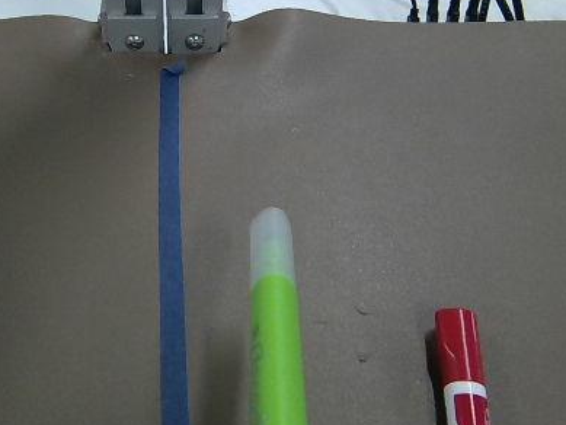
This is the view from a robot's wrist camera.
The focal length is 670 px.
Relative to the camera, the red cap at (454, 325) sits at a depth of 266 mm.
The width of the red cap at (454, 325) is 15 mm.
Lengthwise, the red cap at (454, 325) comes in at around 29 mm.
